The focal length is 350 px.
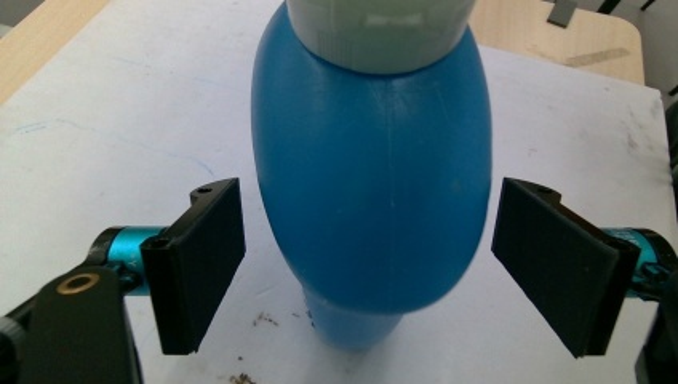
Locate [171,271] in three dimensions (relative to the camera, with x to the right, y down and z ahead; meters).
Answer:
(-0.029, 0.014, 0.060)

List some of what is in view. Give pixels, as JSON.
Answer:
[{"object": "bottle", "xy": [371, 178]}]

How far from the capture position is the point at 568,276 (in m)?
0.07

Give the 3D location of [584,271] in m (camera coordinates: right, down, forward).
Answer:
(0.050, 0.016, 0.071)

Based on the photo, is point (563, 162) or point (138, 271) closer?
point (138, 271)

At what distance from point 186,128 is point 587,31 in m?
0.38

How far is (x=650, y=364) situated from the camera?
61 mm

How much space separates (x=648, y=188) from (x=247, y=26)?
350 millimetres

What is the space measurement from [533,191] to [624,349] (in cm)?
18.3

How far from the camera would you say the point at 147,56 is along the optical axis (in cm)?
30.0

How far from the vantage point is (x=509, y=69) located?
299 mm

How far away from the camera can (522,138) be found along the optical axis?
26.6 centimetres

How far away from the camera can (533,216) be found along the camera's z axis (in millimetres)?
87

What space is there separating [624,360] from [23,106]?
451mm

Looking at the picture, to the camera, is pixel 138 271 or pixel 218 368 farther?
pixel 218 368

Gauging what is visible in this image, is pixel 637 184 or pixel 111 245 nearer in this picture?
pixel 111 245

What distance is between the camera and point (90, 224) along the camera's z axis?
0.749 ft

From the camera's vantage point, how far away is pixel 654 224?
0.24 m
